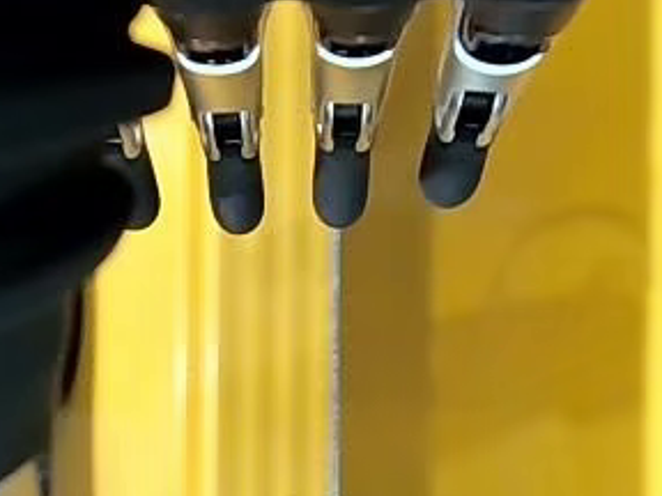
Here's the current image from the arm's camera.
**Question:** Quick one: depth of the point at (548, 329)?
A: 43.0 cm
B: 22.3 cm
**Answer:** A

**Question:** distance from the point at (552, 223) to the point at (548, 329)?
A: 3.5 cm
B: 6.2 cm
**Answer:** B

**Question:** the camera and the point at (532, 8) less than 13 cm apart?
A: Yes
B: No
**Answer:** A

**Question:** Measure how far the point at (633, 460) and the point at (359, 155) are from each other.
A: 14.4 cm
B: 30.9 cm
C: 66.4 cm
**Answer:** B

**Question:** From where this photo was taken, how far away is the point at (621, 132)?
A: 25.8 cm
B: 16.4 cm
C: 40.5 cm
**Answer:** C

**Question:** Looking at this photo, what's the depth of the point at (359, 155)?
A: 8.4 cm
B: 15.1 cm
**Answer:** B

**Question:** Compute the depth of the point at (598, 164) in camera coordinates.
A: 41.3 cm
B: 28.9 cm
**Answer:** A

